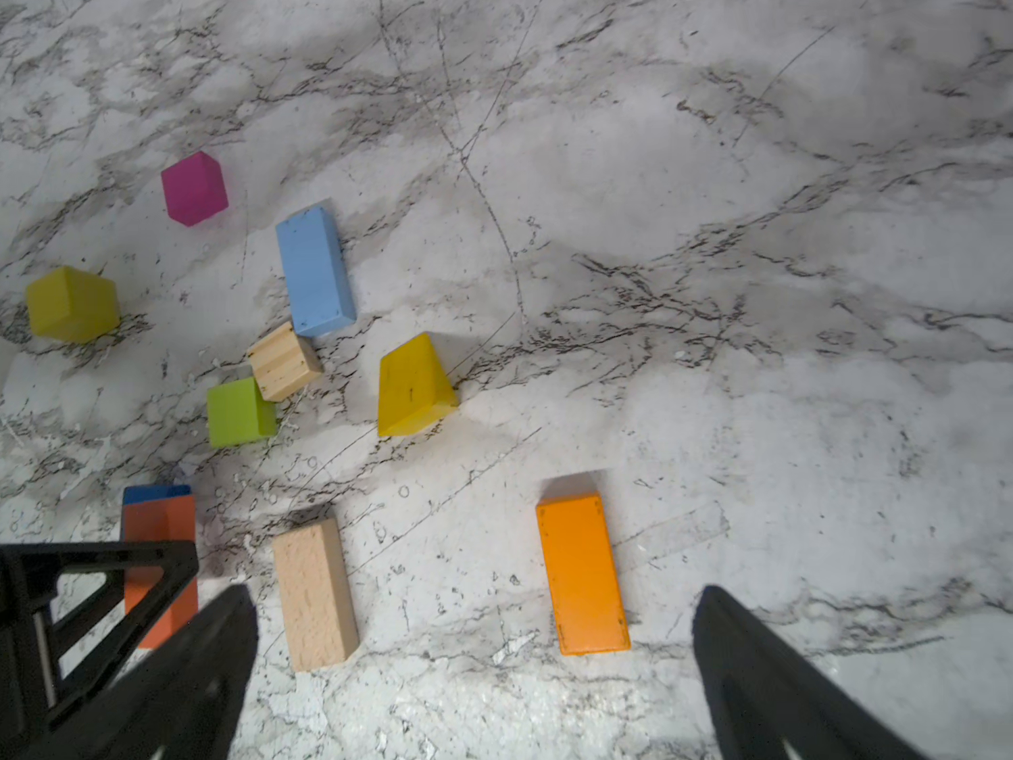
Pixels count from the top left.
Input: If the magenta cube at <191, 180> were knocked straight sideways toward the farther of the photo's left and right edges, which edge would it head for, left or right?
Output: Right
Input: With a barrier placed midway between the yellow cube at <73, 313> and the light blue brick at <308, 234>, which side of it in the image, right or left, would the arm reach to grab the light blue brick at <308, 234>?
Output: Right
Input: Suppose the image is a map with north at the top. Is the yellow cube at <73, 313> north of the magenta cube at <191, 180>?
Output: No
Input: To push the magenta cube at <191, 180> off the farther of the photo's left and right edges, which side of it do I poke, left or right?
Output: Left
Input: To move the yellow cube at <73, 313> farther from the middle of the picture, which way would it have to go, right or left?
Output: Left
